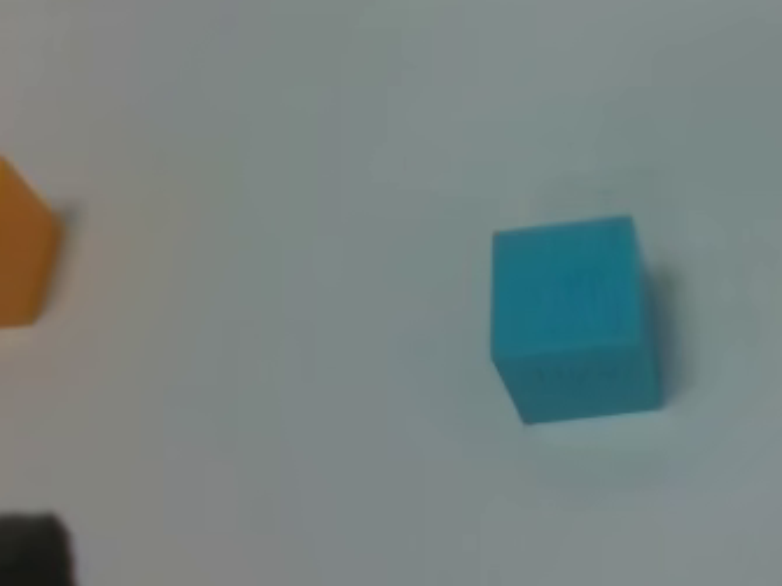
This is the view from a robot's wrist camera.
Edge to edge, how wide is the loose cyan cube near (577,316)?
around 0.042 m

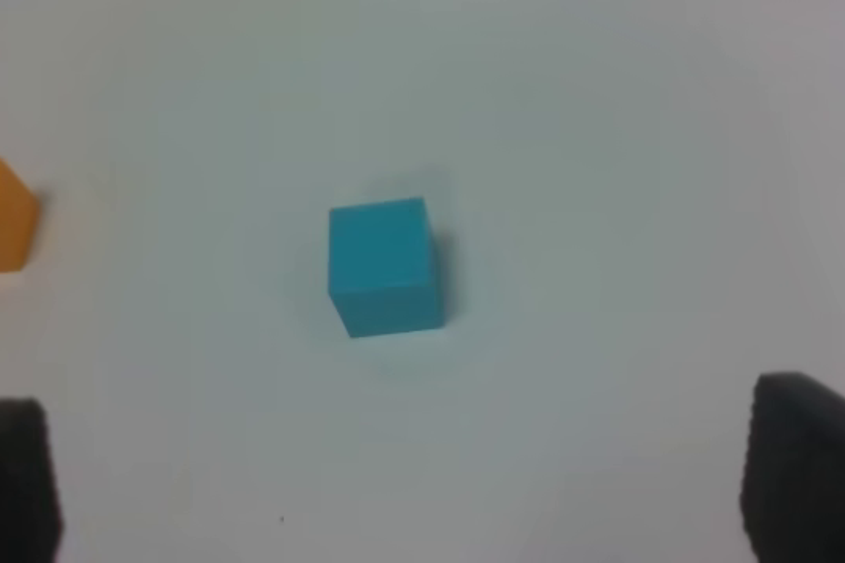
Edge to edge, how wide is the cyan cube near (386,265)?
around 0.041 m

